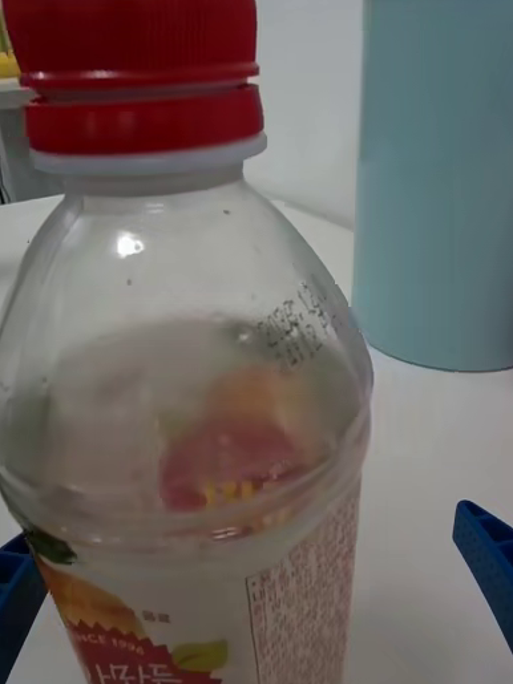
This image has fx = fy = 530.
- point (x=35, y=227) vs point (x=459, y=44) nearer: point (x=459, y=44)
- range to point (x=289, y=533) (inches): 3.1
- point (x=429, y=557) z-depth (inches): 8.9
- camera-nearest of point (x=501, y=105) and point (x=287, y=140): point (x=501, y=105)
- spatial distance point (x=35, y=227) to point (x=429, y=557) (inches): 24.4
